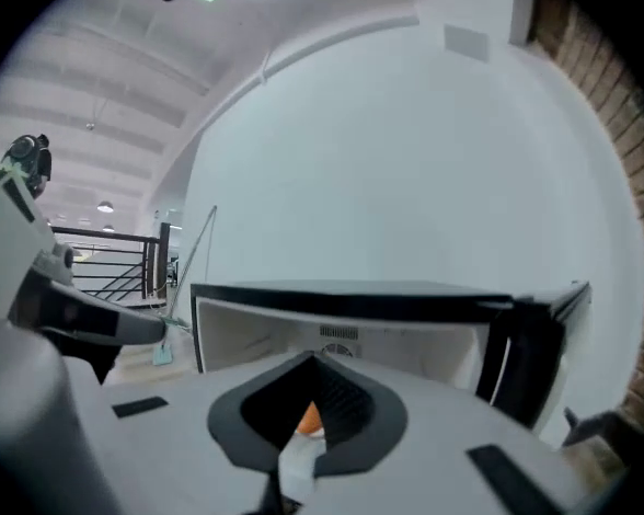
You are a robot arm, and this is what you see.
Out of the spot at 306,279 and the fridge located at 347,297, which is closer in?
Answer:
When the spot at 306,279 and the fridge located at 347,297 are compared by distance to the camera, the closer is the fridge located at 347,297.
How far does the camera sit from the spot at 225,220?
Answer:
Relative to the camera, the spot at 225,220 sits at a depth of 866 mm.
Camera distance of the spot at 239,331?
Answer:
The depth of the spot at 239,331 is 284 mm.
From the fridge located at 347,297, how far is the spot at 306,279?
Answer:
The vector from the fridge located at 347,297 to the spot at 306,279 has a length of 451 mm.
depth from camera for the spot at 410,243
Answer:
In this image, the depth of the spot at 410,243 is roughly 435 mm.
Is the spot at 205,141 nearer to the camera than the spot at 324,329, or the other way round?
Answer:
When the spot at 324,329 and the spot at 205,141 are compared by distance to the camera, the closer is the spot at 324,329.
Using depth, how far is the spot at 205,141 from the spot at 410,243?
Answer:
From the spot at 205,141 to the spot at 410,243 it is 2009 mm.
